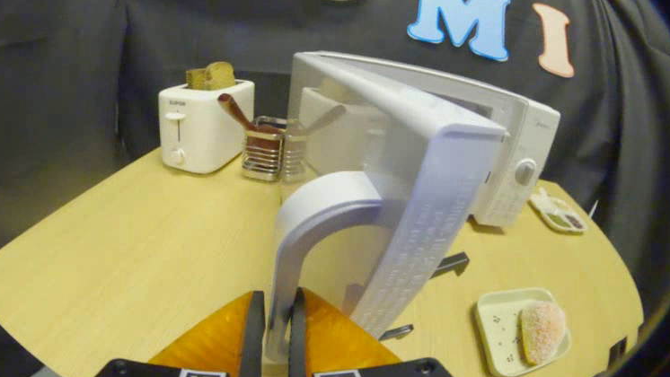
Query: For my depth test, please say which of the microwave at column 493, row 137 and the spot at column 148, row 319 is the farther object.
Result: The spot at column 148, row 319
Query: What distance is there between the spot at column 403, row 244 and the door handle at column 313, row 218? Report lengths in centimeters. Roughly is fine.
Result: 4 centimeters
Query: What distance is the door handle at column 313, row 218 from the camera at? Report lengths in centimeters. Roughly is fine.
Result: 11 centimeters
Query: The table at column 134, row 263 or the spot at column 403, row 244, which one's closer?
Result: The spot at column 403, row 244
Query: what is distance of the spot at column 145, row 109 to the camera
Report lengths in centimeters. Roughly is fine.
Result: 75 centimeters
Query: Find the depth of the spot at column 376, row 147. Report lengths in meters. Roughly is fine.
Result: 0.12 meters
